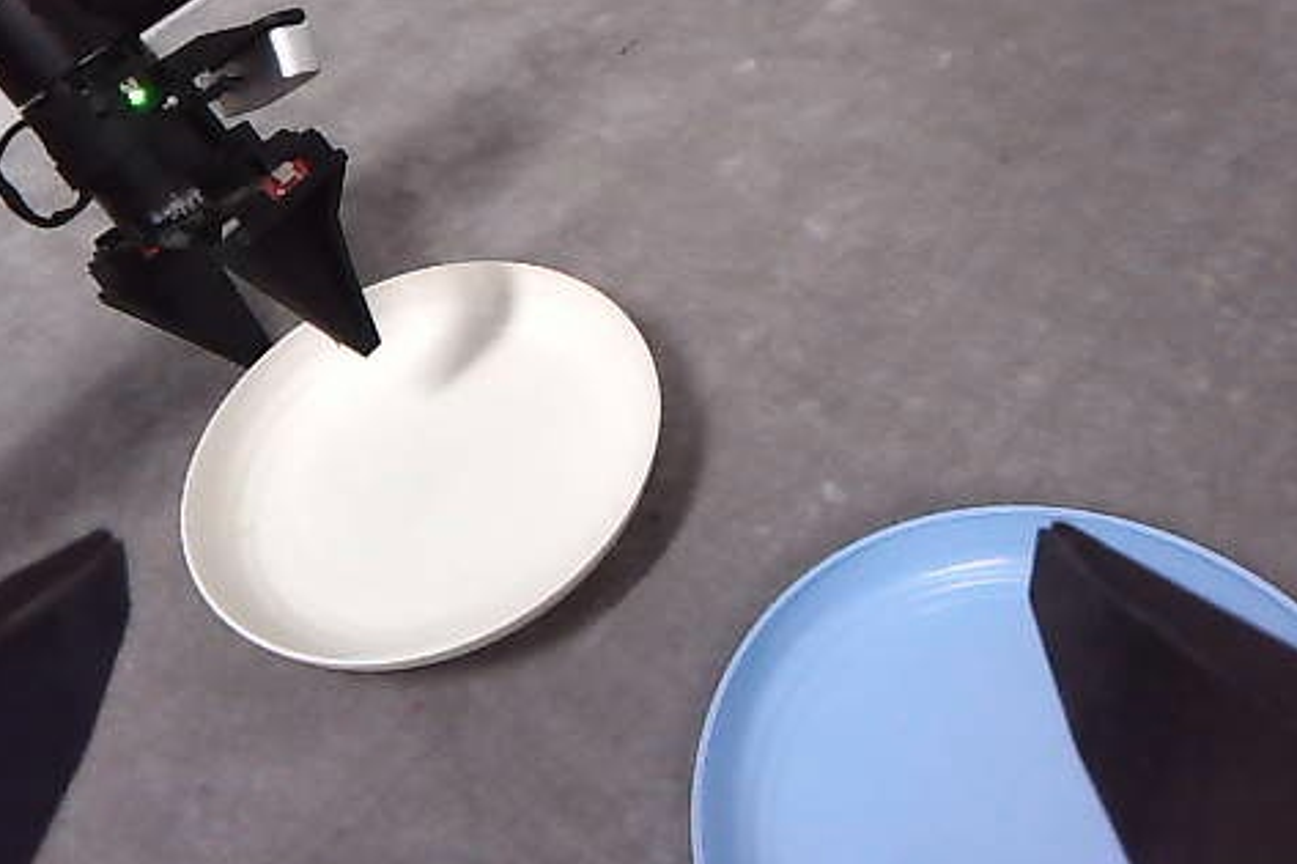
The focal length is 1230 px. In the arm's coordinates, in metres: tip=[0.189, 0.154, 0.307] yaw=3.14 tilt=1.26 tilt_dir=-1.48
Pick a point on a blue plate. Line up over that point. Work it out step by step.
Blue plate: pixel (889, 783)
Going straight down, the gripper lands: below the image
Offset right in the image: about 0.021 m
Offset up in the image: about 0.118 m
Image right, in the arm's axes = (cos(yaw), sin(yaw)) = (cos(3.14), sin(3.14)) = (-1.000, 0.002)
Image up, in the arm's axes = (-sin(yaw), cos(yaw)) = (-0.002, -1.000)
Move = offset right * image right + offset up * image up = 0.021 * (-1.000, 0.002) + 0.118 * (-0.002, -1.000) = (-0.021, -0.118) m
Goal = tip + move = (0.189, 0.154) + (-0.021, -0.118) = (0.168, 0.036) m
Length of the move = sqrt((-0.021)^2 + (-0.118)^2) = 0.120 m
Lined up already (within 0.02 m)? 0.120 >= 0.02, so no
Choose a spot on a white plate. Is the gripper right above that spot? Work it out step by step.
White plate: pixel (396, 506)
Going straight down, the gripper lands: below the image
Offset right in the image: about -0.150 m
Offset up in the image: about 0.249 m
Image right, in the arm's axes = (cos(yaw), sin(yaw)) = (cos(3.14), sin(3.14)) = (-1.000, 0.002)
Image up, in the arm's axes = (-sin(yaw), cos(yaw)) = (-0.002, -1.000)
Move = offset right * image right + offset up * image up = -0.150 * (-1.000, 0.002) + 0.249 * (-0.002, -1.000) = (0.150, -0.249) m
Goal = tip + move = (0.189, 0.154) + (0.150, -0.249) = (0.339, -0.095) m
Length of the move = sqrt(0.150^2 + (-0.249)^2) = 0.291 m
Lined up (within 0.02 m)? 0.291 >= 0.02, so no
